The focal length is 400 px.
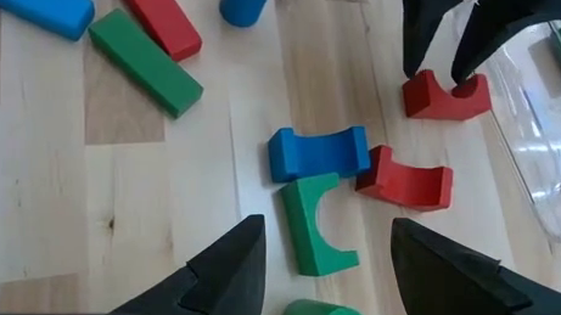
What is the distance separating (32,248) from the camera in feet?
0.72

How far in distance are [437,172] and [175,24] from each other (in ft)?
0.68

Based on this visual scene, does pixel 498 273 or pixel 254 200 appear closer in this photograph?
pixel 498 273

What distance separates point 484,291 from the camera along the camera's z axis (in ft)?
0.20

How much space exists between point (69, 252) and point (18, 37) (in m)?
0.13

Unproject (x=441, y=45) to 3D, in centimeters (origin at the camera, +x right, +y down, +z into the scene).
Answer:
(14.3, -10.0, 34.5)

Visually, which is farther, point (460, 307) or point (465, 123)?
point (465, 123)

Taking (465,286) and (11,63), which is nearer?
(465,286)

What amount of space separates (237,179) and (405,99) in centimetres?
15.3

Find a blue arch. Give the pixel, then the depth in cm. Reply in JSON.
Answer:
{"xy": [318, 152], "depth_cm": 27.1}

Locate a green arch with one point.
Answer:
[317,226]

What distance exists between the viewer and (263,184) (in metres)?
0.27

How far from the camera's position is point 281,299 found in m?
0.25

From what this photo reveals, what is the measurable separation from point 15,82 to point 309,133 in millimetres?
186

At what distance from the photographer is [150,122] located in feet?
0.83

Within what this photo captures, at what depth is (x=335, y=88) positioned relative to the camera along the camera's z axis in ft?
0.99

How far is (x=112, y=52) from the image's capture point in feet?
0.81

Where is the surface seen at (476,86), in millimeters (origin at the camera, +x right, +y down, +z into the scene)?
(154, -56, 302)

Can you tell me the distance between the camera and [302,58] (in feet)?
0.98
